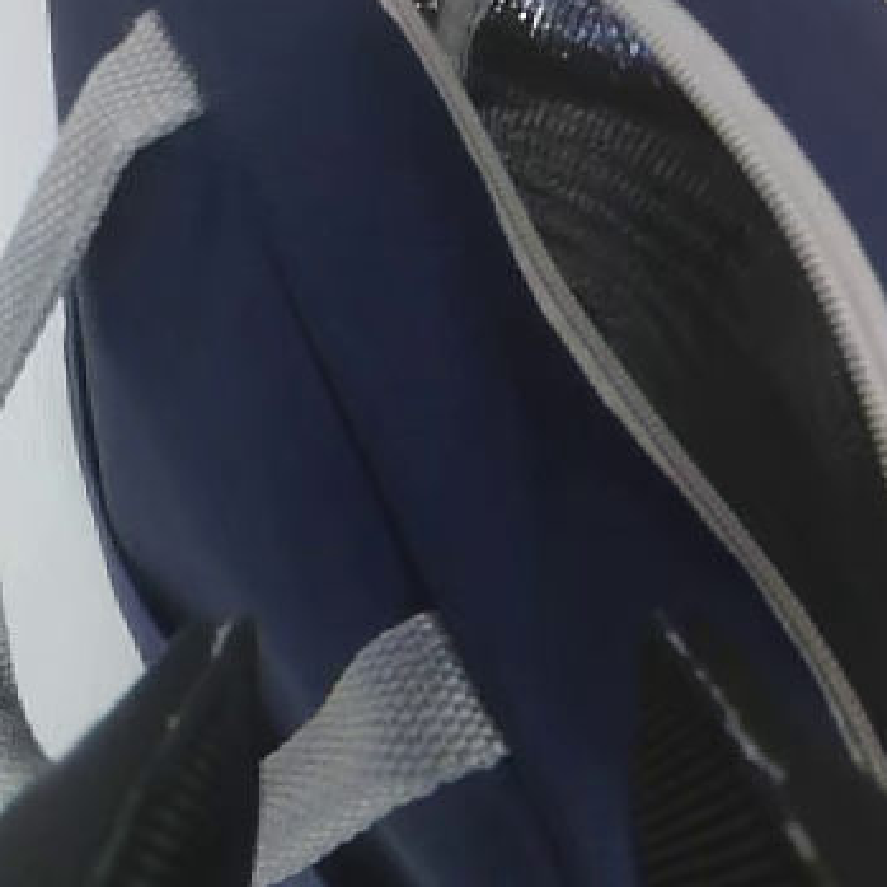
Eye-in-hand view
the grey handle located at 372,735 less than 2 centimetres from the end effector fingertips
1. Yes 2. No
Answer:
2. No
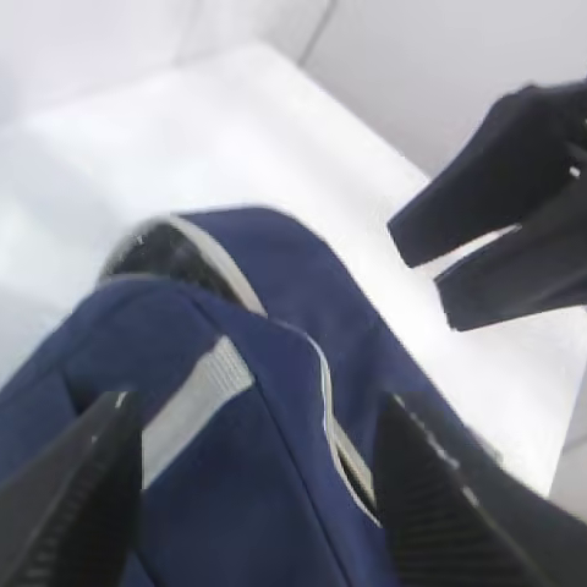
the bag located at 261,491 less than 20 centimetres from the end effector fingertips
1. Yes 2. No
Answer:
1. Yes
